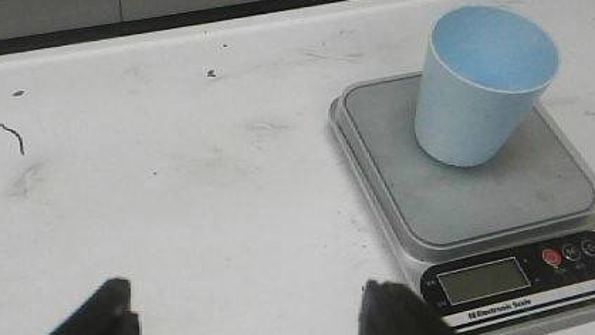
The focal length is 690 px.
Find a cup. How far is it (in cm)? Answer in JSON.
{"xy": [490, 66], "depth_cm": 44.8}
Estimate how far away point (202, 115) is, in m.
0.52
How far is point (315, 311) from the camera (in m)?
0.43
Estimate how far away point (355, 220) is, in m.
0.47
